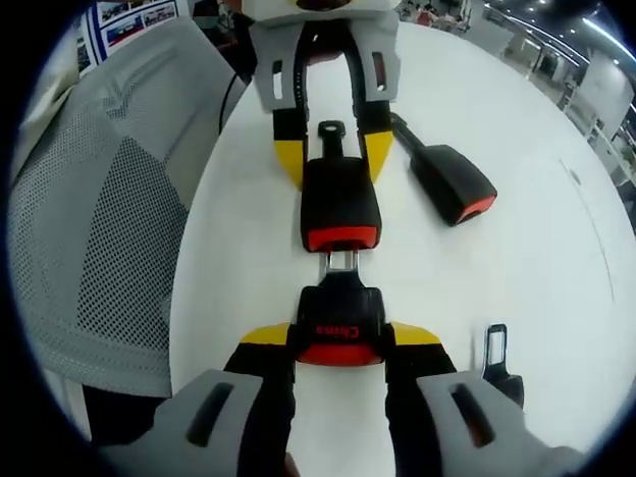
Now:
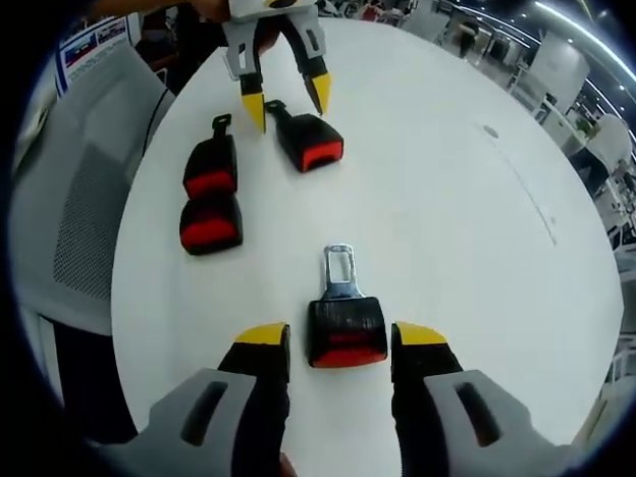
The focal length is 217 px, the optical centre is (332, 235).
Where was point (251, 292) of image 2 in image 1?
hidden
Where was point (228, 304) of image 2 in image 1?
[372, 391]
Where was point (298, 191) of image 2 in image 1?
[446, 246]
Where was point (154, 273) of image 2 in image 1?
hidden
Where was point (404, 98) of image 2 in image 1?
[504, 130]
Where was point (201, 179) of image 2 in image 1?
[338, 223]
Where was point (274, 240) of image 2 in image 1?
[429, 311]
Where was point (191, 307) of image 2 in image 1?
[316, 394]
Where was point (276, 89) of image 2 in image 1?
hidden
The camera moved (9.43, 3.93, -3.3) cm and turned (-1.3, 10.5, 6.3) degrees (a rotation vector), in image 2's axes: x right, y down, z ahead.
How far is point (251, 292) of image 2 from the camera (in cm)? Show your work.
Match in image 1: hidden, so can't triangulate
Estimated depth ≈ 15.3 cm
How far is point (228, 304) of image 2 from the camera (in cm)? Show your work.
Match in image 1: (372, 391)
Lens distortion: too large to triangulate
Estimated depth ≈ 14.6 cm
